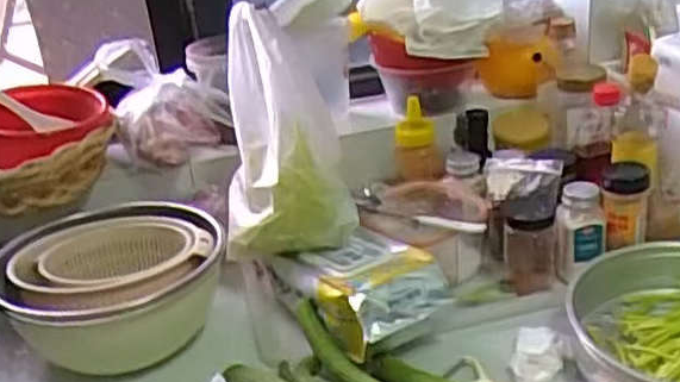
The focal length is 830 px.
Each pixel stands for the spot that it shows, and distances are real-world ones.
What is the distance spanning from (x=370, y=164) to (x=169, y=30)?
13.96 inches

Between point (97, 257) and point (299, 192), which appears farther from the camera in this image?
point (97, 257)

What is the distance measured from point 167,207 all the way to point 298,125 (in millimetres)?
201

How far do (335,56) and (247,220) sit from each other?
0.349 m

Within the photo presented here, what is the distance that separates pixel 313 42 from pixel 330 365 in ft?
1.636

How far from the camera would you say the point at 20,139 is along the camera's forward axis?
106.5 cm

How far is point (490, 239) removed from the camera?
41.81 inches

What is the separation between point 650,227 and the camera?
0.994 metres

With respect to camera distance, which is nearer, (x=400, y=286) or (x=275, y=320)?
(x=400, y=286)

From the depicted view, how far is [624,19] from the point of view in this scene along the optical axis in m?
1.197

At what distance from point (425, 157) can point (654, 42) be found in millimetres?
321

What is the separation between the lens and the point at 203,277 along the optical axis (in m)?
0.870

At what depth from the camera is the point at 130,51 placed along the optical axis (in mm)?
1074

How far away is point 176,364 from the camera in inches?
36.33

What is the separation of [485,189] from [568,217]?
12.7 cm

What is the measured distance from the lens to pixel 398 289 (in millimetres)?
842

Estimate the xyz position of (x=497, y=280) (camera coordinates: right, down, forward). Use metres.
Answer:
(0.189, 0.107, 0.987)

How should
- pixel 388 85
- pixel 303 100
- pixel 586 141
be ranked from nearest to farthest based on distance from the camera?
pixel 303 100, pixel 586 141, pixel 388 85

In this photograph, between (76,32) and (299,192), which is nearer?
(299,192)

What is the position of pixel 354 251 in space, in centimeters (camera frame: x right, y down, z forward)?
(1.6, 6.7, 91.0)

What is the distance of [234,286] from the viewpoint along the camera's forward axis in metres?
1.059

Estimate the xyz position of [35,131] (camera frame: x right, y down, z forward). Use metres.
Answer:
(-0.402, -0.078, 1.102)

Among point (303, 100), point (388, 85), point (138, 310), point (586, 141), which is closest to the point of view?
point (138, 310)
